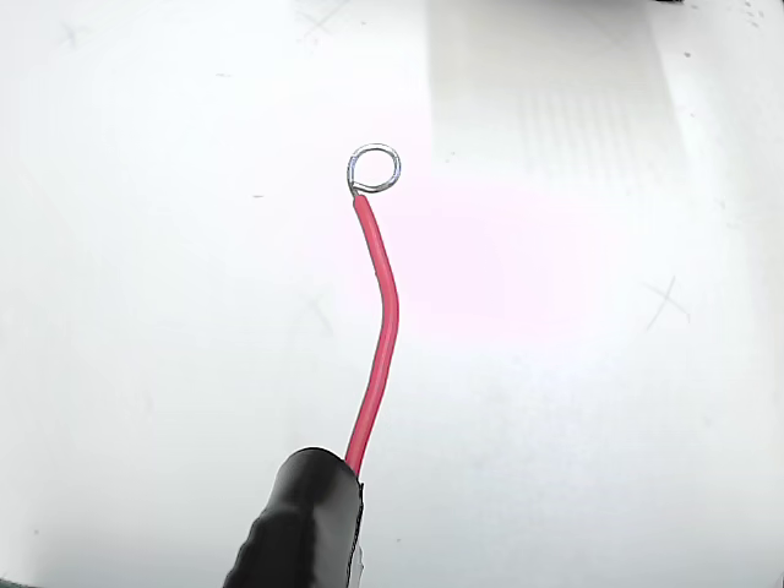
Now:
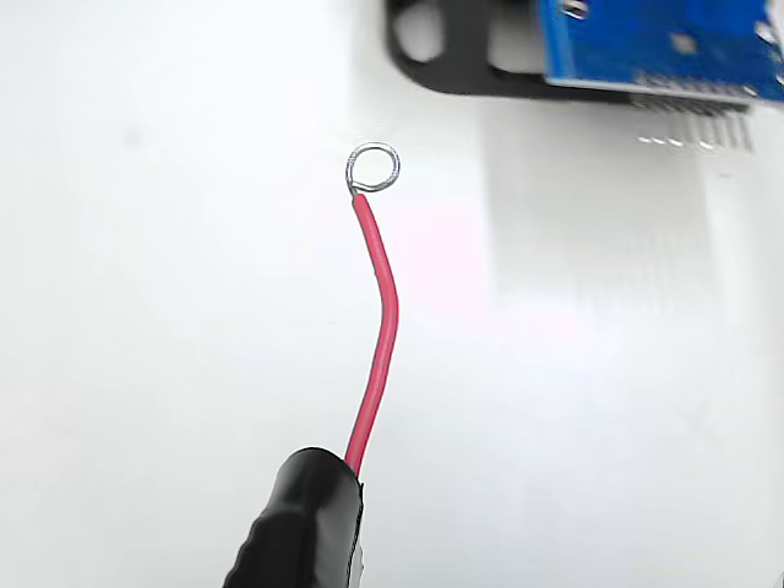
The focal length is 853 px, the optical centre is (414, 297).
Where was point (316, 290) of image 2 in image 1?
[262, 166]
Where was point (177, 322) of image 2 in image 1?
[115, 202]
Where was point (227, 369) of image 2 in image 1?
[164, 245]
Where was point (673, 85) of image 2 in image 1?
out of view
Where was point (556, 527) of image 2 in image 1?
[523, 411]
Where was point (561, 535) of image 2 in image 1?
[529, 420]
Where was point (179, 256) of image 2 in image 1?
[122, 139]
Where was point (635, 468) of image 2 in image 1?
[610, 348]
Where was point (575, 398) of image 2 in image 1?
[540, 273]
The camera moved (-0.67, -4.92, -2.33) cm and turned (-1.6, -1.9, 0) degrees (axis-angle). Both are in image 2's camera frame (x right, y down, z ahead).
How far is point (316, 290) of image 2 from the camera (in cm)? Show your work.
Same point in image 1: (262, 166)
Lens distortion: small
With the camera's turn undone = (262, 166) rotated by (1.6, 1.9, 0) degrees = (290, 142)
Parallax in y = 142 - 290 = -148 px
Pixels from centre = 142 - 297 = -155 px
Depth = (focal length * move down - pixels from centre * move ahead) / parallax = (853 * (-4.92) - (-155) * (-2.33)) / (-148) = (-4196.76 - 361.15) / (-148) = -4557.91 / (-148) = 30.8 cm
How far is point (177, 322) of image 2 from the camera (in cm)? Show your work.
Same point in image 1: (115, 202)
Lens distortion: too large to triangulate
Estimated depth ~ 29.5 cm
